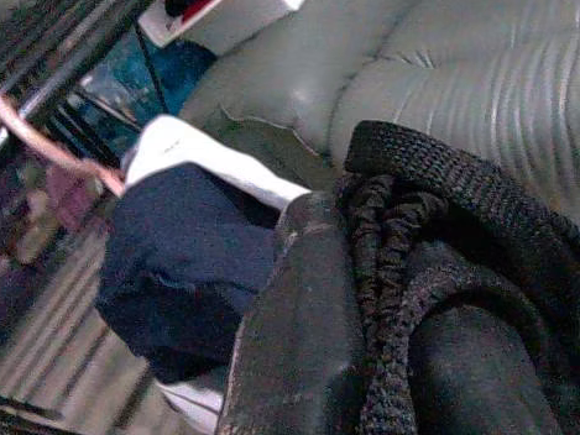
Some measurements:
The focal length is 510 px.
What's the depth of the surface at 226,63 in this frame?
98 centimeters
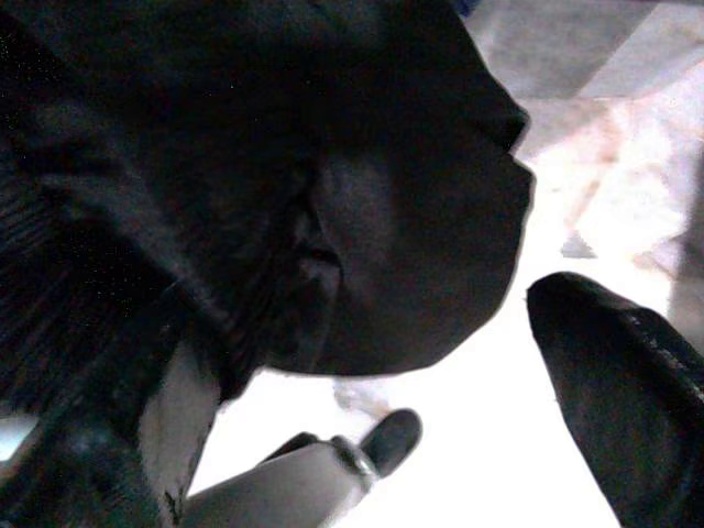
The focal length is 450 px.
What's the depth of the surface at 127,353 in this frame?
7 centimeters
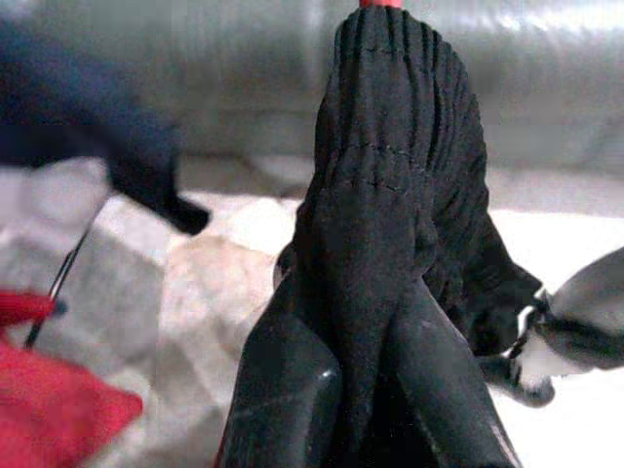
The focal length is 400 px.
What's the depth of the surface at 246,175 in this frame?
94 centimeters
